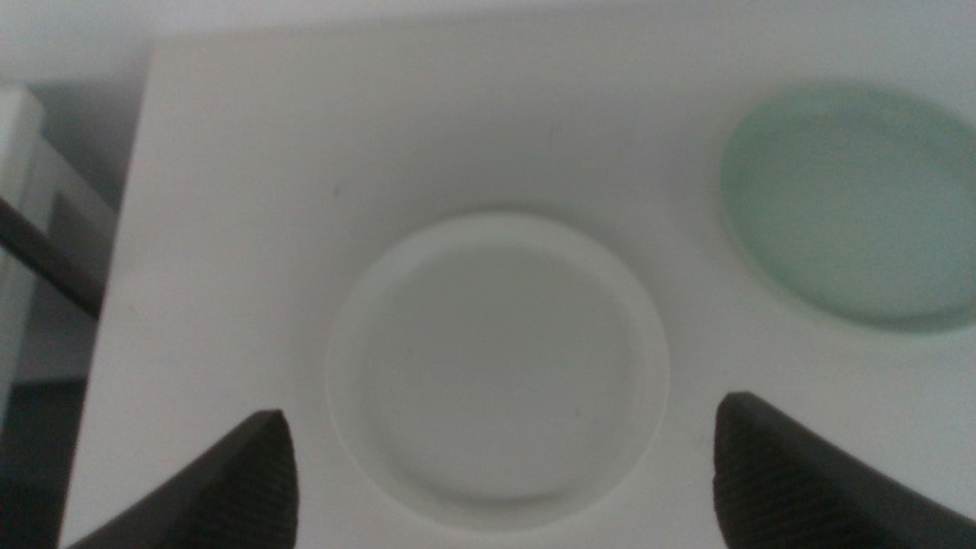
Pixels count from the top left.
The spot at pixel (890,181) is zero centimetres above the table.
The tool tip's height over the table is twenty-four centimetres.
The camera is thirty-six centimetres above the table.
